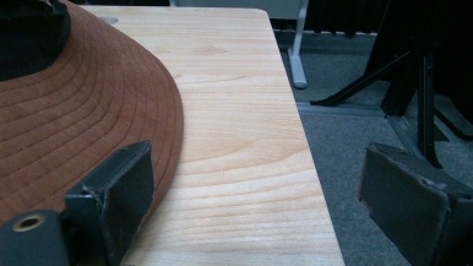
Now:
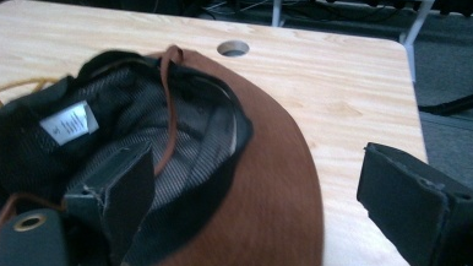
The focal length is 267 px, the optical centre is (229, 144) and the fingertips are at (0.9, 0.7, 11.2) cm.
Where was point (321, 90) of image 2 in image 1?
[189, 40]
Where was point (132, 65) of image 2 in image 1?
out of view
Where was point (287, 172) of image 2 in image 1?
[142, 90]
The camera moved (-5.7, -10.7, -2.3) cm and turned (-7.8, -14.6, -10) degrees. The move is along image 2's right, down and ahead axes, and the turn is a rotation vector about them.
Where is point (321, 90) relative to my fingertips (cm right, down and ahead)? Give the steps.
In image 1: (189, 40)
Lens distortion: small
Corrected for the turn = (189, 40) rotated by (7.8, 14.6, 10) degrees = (280, -5)
Parallax in y = -5 - 90 = -95 px
Pixels from centre = -5 - 144 = -149 px
Depth = (focal length * move down - pixels from centre * move ahead) / parallax = (267 * (-10.7) - (-149) * (-2.3)) / (-95) = (-2856.9 - 342.7) / (-95) = -3199.6 / (-95) = 33.7 cm
Right of the camera = (x - centre x) * depth / focal length = (321 - 229) * 33.7 / 267 = 11.6 cm
Down from the camera = (y - centre y) * depth / focal length = (90 - 144) * 33.7 / 267 = -6.8 cm
From the fingertips = (right, down, depth) - fingertips = (11.6, -6.8, 33.7) - (0.9, 0.7, 11.2) = (10.7, -7.5, 22.5) cm
Between the fingers? no
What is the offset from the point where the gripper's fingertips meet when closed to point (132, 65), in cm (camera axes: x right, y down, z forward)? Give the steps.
In image 1: out of view, so can't triangulate
Depth by eye ≈ 25.3 cm
Right of the camera = (x - centre x) * depth / focal length = (132 - 229) * 25.3 / 267 = -9.2 cm
Down from the camera = (y - centre y) * depth / focal length = (65 - 144) * 25.3 / 267 = -7.5 cm
From the fingertips = (right, down, depth) - fingertips = (-9.2, -7.5, 25.3) - (0.9, 0.7, 11.2) = (-10.1, -8.2, 14.1) cm
Between the fingers? no
